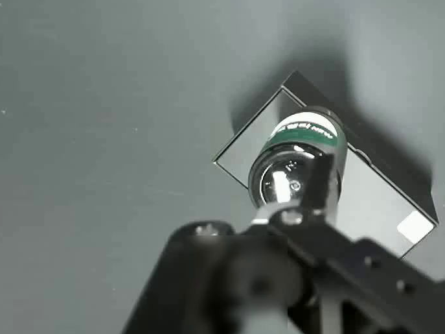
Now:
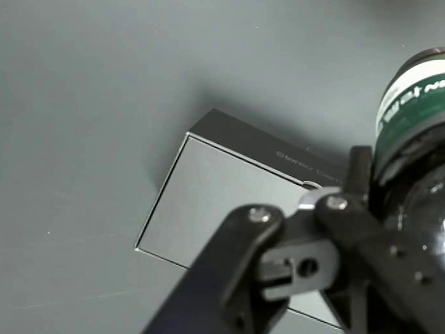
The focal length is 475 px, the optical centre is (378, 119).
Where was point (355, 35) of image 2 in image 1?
[425, 46]
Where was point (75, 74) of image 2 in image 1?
[198, 12]
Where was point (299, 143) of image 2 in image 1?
[353, 117]
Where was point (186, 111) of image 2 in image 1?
[274, 65]
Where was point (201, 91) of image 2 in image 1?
[291, 53]
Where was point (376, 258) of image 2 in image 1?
on the gripper
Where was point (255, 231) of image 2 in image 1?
on the gripper
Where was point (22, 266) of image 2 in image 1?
[108, 148]
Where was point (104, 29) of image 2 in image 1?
out of view
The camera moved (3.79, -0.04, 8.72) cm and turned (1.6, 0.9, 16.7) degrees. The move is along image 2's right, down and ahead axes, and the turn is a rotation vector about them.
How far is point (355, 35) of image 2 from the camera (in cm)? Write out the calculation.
Match in image 1: (425, 46)
Lens distortion: small
Without the rotation = (425, 46) rotated by (-1.6, -0.9, -16.7) degrees = (396, 50)
Parallax in x = 396 - 355 = 41 px
Pixels from centre = 396 - 378 = 18 px
Depth = (focal length * move right - pixels from centre * move ahead) / parallax = (475 * 3.79 - 18 * 8.72) / 41 = (1800.25 - 156.96) / 41 = 1643.29 / 41 = 40.1 cm
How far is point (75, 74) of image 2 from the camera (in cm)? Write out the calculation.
Match in image 1: (198, 12)
Lens distortion: small
Without the rotation = (198, 12) rotated by (-1.6, -0.9, -16.7) degrees = (169, 82)
Parallax in x = 169 - 75 = 94 px
Pixels from centre = 169 - 378 = -209 px
Depth = (focal length * move right - pixels from centre * move ahead) / parallax = (475 * 3.79 - (-209) * 8.72) / 94 = (1800.25 - (-1822.48)) / 94 = 3622.73 / 94 = 38.5 cm
